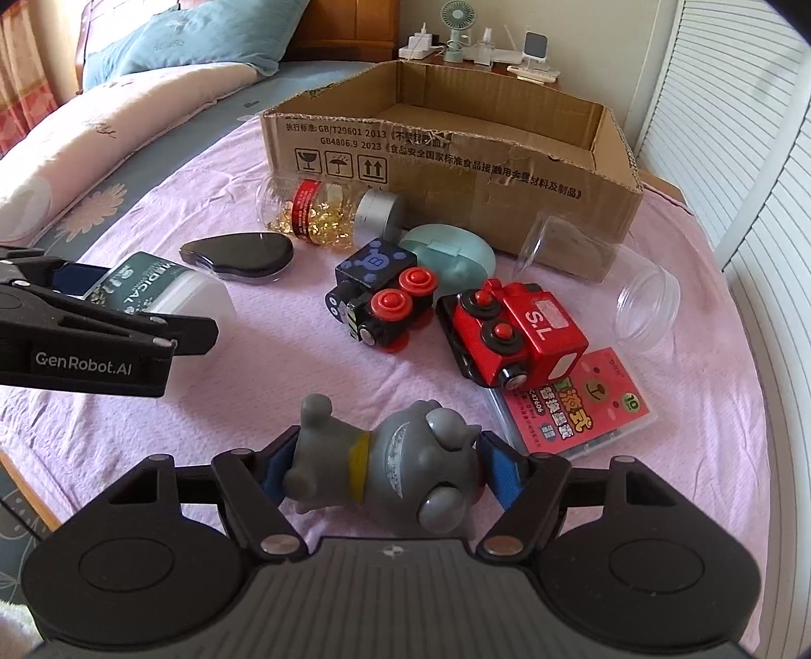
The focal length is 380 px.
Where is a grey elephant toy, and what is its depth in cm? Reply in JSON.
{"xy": [412, 470], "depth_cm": 10.4}
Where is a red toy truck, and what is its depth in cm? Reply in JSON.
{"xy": [511, 337], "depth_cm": 15.0}
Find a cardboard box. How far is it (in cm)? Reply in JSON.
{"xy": [482, 152], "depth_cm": 18.5}
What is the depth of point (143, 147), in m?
0.549
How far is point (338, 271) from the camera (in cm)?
19.1
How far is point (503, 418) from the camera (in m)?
0.165
